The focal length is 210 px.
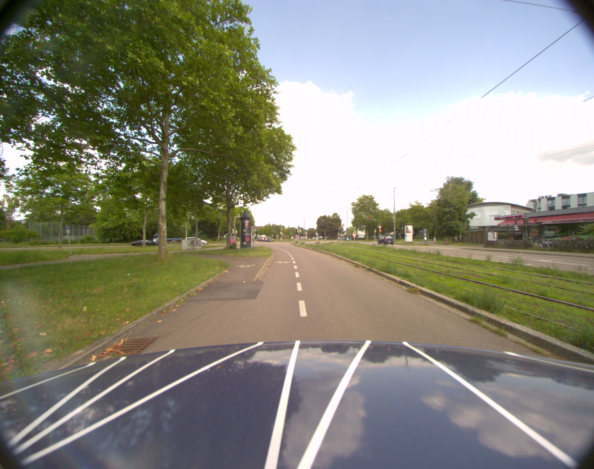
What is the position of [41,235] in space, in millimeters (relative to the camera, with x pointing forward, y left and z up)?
(59257, 72961, 524)

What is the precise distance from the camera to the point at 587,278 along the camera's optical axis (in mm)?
7067

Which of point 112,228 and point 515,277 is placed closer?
point 515,277

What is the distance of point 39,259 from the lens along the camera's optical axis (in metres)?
13.2

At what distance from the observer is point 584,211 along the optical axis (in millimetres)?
20015

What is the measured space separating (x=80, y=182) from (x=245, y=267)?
1379 inches

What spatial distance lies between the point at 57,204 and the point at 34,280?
28.4 m

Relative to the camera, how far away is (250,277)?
8415 mm

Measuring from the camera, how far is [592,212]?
64.1 feet

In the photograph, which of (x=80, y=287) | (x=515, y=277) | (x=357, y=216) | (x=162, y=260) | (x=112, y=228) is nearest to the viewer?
(x=80, y=287)

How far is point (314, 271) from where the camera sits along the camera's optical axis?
9.60 meters

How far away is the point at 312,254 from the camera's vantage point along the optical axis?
18.1 meters

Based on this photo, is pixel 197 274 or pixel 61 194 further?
pixel 61 194

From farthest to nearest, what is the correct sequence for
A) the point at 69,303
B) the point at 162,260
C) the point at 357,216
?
the point at 357,216, the point at 162,260, the point at 69,303

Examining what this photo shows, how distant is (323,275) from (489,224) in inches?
2454

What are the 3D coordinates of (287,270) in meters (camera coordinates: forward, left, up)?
(10.12, 0.55, -1.63)

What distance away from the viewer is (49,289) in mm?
5847

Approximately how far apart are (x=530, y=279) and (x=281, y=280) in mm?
8903

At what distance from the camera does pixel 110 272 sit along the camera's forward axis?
28.1 ft

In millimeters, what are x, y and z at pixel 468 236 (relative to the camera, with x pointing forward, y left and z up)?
(41464, -33826, 110)

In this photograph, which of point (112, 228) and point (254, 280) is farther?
point (112, 228)

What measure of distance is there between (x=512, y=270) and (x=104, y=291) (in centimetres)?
1476

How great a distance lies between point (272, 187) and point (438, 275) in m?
11.1
